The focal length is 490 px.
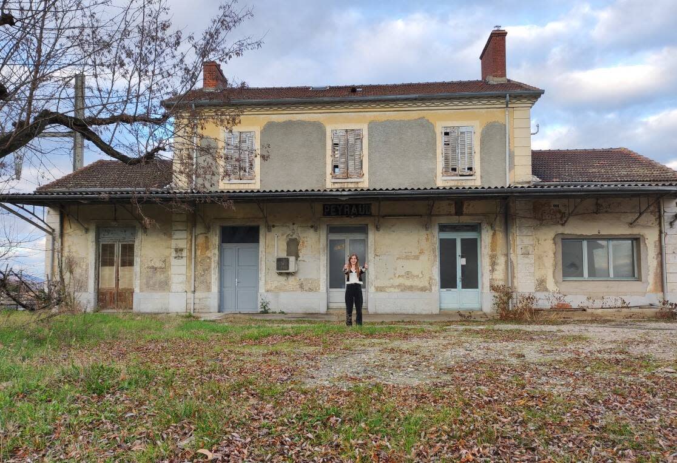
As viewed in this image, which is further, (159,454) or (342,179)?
(342,179)

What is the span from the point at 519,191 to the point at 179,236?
8.80 meters

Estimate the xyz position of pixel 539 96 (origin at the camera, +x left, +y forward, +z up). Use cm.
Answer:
(-532, 1303, 358)

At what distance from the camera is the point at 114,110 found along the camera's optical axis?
743cm

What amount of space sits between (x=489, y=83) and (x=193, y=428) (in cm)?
1327

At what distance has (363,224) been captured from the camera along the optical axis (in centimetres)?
1332

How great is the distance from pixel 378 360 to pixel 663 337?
5.33m

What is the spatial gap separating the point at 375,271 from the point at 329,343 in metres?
5.44

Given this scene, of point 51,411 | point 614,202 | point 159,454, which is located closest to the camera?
point 159,454

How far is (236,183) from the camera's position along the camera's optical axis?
44.5ft

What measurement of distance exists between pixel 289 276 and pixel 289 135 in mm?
3886

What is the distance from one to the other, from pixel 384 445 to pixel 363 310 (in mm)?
9410

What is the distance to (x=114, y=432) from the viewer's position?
156 inches

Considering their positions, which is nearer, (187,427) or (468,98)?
(187,427)

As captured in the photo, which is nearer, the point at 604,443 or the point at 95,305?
the point at 604,443

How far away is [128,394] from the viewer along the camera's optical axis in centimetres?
476

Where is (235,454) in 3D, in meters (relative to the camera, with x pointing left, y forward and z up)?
(0.76, 3.61, -1.64)

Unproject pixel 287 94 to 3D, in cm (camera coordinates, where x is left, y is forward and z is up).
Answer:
(152, 1476, 409)

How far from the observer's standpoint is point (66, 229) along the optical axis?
13734 millimetres

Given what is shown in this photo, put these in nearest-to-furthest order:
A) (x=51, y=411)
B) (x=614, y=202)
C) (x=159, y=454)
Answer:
(x=159, y=454), (x=51, y=411), (x=614, y=202)

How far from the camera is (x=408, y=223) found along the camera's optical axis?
1313 cm

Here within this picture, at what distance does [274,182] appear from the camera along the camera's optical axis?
13523 millimetres

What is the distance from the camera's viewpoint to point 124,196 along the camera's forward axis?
38.4 ft
